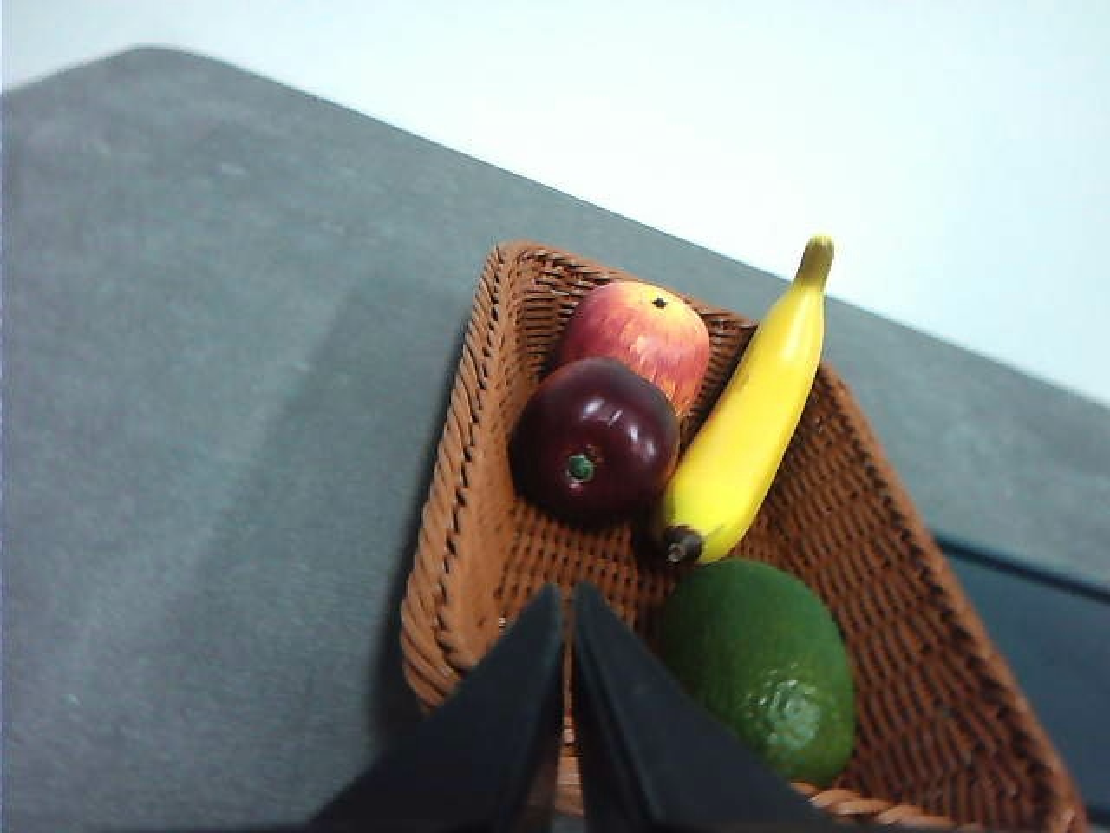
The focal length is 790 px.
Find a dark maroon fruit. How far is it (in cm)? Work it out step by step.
Position in the image: (595, 438)
Edge pixels: (549, 512), (640, 377)
Size in pixels = sqrt((640 - 549)^2 + (512 - 377)^2) = 163 px
Real size ≈ 6.3 cm
Depth = focal length * real size / size in pixels = 790 * 6.3 / 163 = 30.5 cm
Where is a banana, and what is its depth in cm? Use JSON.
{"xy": [715, 493], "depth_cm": 30.1}
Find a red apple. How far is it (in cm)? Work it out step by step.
Position in the image: (633, 321)
Edge pixels: (573, 312), (707, 367)
Size in pixels = sqrt((707 - 573)^2 + (367 - 312)^2) = 145 px
Real size ≈ 6.5 cm
Depth = focal length * real size / size in pixels = 790 * 6.5 / 145 = 35.4 cm
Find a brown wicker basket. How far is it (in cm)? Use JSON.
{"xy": [954, 750], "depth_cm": 24.9}
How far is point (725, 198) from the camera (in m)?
0.686
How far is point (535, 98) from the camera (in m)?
0.638
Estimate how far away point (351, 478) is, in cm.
30.2
